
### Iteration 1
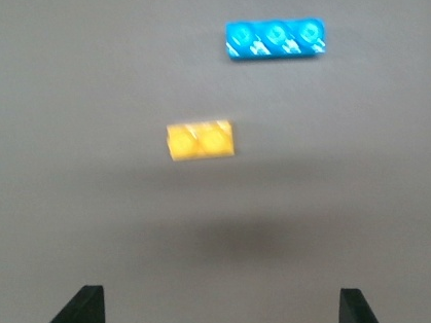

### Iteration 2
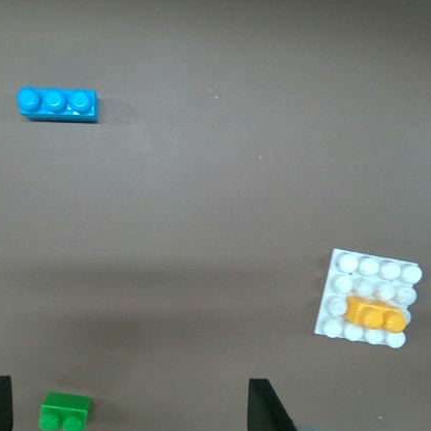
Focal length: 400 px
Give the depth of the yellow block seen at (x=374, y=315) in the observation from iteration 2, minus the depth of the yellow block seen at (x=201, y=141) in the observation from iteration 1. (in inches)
5.2 inches.

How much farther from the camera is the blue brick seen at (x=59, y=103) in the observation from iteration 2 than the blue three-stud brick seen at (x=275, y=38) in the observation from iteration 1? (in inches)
4.4 inches.

